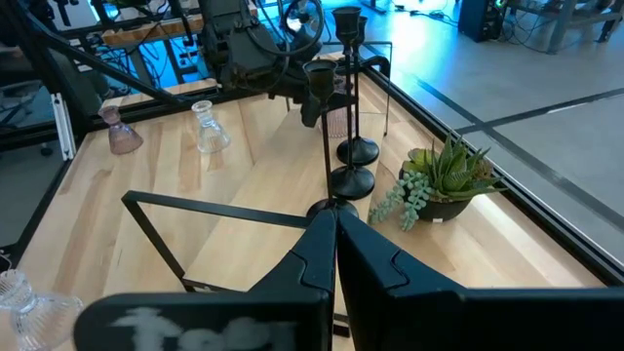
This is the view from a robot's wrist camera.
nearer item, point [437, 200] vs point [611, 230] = Point [437, 200]
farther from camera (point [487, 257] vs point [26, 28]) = Point [26, 28]
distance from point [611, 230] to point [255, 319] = 1.906 meters
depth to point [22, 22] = 0.610 meters
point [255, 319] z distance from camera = 0.034 meters
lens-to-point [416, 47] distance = 3.258 meters
